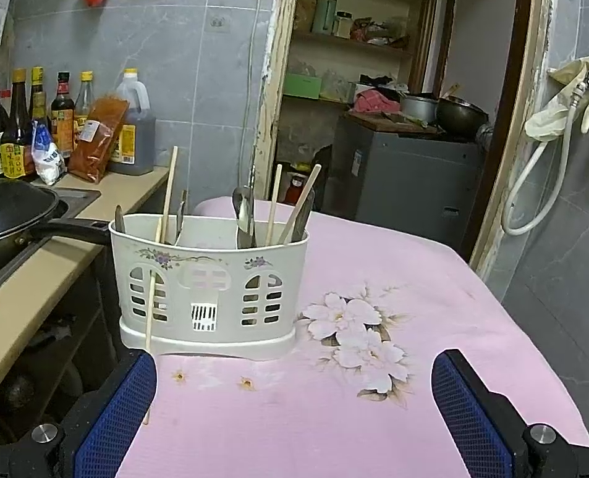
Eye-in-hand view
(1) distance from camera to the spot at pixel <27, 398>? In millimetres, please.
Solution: About 617 millimeters
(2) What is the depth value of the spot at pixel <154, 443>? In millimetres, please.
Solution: About 255 millimeters
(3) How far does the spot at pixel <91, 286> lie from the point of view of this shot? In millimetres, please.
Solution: About 896 millimeters
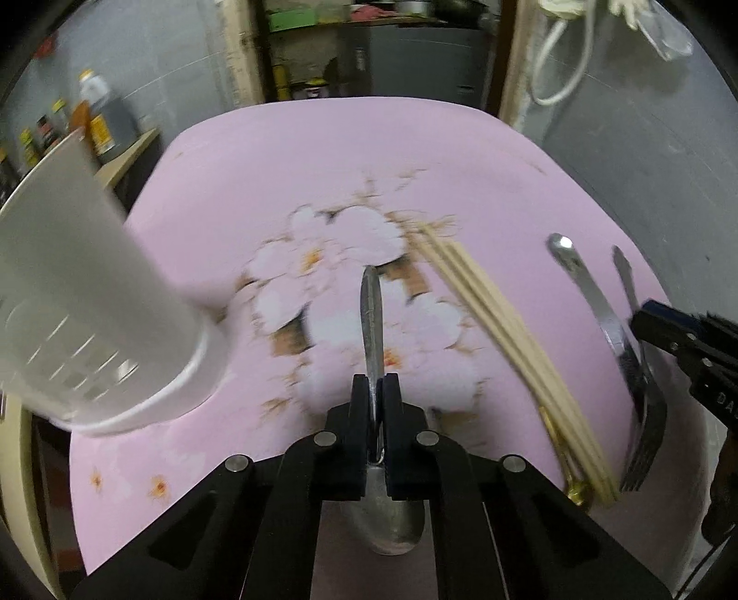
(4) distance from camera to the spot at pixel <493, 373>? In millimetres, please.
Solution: About 124 millimeters
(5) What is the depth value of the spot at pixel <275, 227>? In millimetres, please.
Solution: About 173 millimeters
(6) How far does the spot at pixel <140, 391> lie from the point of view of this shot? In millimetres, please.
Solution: About 92 millimeters
